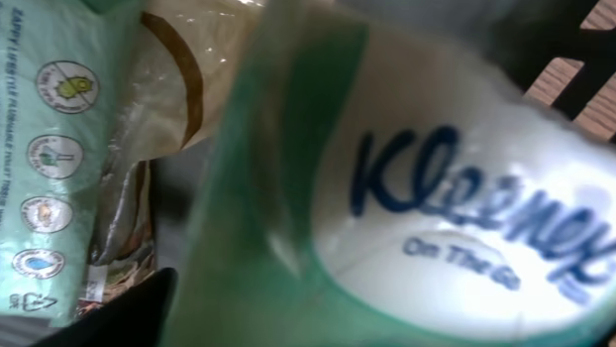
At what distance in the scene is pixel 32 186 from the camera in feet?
0.283

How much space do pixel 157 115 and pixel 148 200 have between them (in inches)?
2.14

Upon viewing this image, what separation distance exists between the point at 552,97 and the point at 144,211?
16.0cm

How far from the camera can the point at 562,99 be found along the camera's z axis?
0.108 m

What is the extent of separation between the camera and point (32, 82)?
7.6 cm

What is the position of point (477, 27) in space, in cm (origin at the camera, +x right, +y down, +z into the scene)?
(6.7, -5.8, 12.6)

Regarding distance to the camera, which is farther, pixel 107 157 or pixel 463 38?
pixel 463 38

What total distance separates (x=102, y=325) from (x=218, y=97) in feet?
0.254

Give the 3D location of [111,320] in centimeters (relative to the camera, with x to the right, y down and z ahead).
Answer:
(-3.9, 2.9, 6.2)

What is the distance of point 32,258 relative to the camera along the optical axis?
3.76 inches

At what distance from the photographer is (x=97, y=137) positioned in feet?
0.296

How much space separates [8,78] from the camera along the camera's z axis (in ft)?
0.245

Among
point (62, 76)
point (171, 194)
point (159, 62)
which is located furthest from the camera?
point (171, 194)

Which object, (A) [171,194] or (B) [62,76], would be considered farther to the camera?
(A) [171,194]

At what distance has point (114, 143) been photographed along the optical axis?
101 millimetres

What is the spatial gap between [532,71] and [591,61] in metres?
0.020

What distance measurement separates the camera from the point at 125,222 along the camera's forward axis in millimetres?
120

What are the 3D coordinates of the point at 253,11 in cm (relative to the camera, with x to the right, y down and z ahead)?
(-1.8, -5.4, 10.6)

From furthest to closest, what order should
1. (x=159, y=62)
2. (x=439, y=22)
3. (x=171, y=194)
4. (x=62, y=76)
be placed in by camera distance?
1. (x=171, y=194)
2. (x=439, y=22)
3. (x=159, y=62)
4. (x=62, y=76)

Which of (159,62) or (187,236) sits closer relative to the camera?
(159,62)

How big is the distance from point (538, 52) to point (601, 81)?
2.9cm

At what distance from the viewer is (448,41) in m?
0.127

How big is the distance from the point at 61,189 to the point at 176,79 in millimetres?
46
